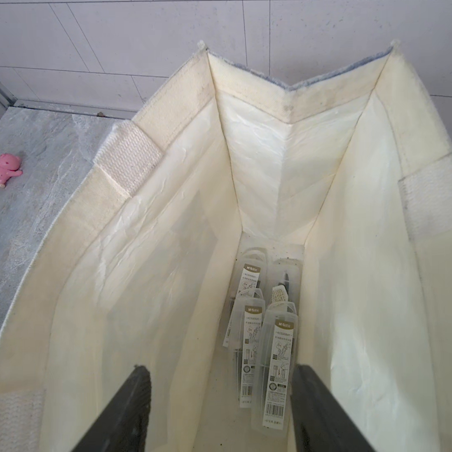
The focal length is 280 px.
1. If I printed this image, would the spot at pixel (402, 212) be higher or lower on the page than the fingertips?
In the image, the spot at pixel (402, 212) appears higher than the fingertips.
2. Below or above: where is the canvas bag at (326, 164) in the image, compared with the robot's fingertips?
The canvas bag at (326, 164) appears above the robot's fingertips in the image.
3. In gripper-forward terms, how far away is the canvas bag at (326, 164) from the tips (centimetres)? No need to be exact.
Looks like 19 centimetres.
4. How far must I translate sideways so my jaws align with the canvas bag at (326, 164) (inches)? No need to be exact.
About 4 inches to the right, I think.
